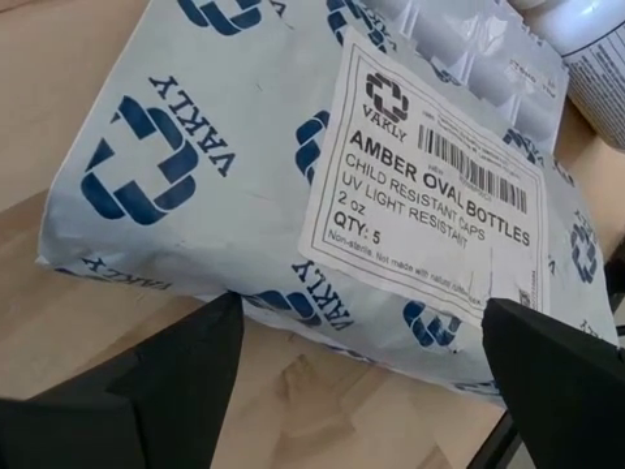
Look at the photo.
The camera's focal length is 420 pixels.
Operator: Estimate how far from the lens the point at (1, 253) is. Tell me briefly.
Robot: About 11.3 centimeters from the camera.
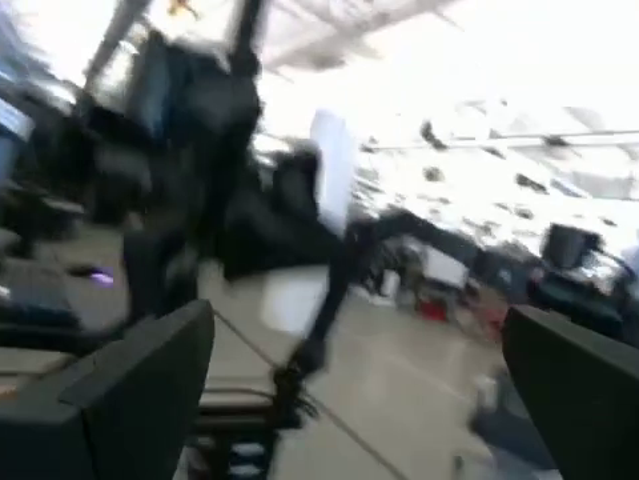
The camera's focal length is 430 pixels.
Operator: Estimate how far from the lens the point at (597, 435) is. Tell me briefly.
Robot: About 7.5 centimeters from the camera.
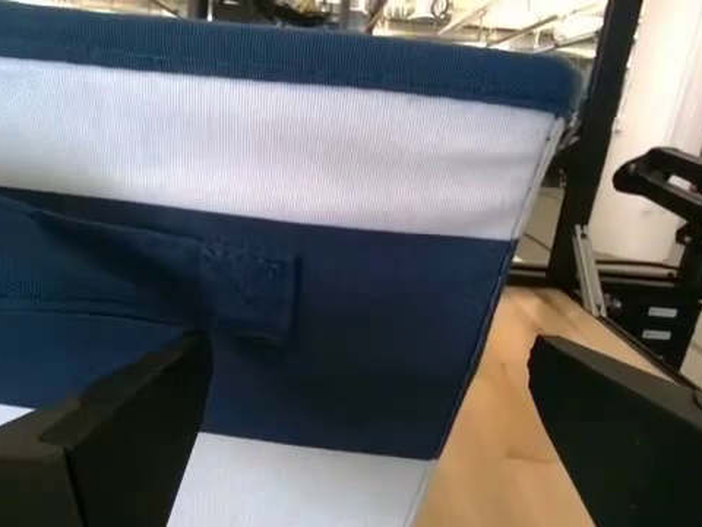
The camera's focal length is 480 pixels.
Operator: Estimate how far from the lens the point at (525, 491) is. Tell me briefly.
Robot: About 37.8 centimeters from the camera.
